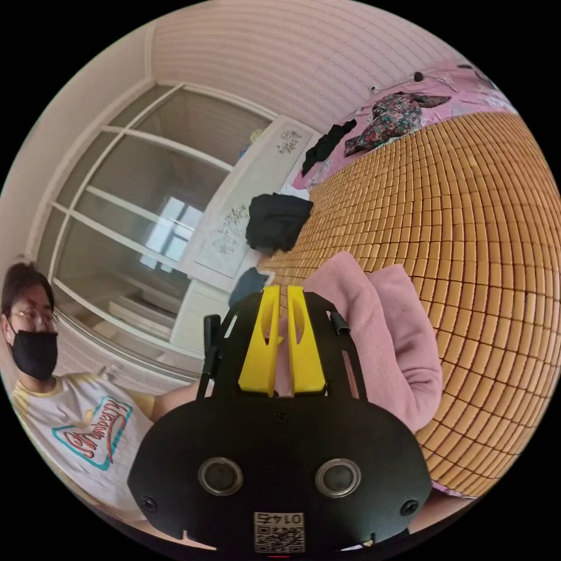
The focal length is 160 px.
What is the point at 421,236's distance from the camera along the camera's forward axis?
0.266 meters

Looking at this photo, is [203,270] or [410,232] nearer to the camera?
[410,232]

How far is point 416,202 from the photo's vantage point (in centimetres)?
29.2

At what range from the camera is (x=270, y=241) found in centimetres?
92.6

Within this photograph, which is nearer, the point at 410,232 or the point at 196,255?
the point at 410,232

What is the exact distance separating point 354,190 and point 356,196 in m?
0.042

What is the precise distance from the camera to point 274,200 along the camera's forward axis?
858 mm

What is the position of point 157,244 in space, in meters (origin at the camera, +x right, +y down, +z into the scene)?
(-1.058, -0.346, 1.140)

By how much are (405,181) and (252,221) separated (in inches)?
31.93

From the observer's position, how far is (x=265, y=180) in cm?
127.3

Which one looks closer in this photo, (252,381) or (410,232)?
(252,381)

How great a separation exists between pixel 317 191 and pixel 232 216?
2.311 ft

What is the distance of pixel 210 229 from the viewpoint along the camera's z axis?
46.61 inches

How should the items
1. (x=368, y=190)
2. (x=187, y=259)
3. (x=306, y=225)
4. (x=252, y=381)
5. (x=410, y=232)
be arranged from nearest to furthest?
(x=252, y=381) < (x=410, y=232) < (x=368, y=190) < (x=306, y=225) < (x=187, y=259)

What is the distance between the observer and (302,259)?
679mm

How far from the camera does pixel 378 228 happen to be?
1.256 ft

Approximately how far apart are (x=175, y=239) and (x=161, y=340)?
933mm

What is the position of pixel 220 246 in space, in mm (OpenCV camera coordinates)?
(-480, -307, 1222)

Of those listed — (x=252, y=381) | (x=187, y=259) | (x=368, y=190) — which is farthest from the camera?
(x=187, y=259)

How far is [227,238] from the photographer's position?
1231 millimetres

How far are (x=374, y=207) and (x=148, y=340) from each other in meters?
1.890

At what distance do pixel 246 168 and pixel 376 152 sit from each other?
1.121 meters

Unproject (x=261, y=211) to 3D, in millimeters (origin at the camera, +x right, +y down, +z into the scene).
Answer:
(-115, -428, 891)
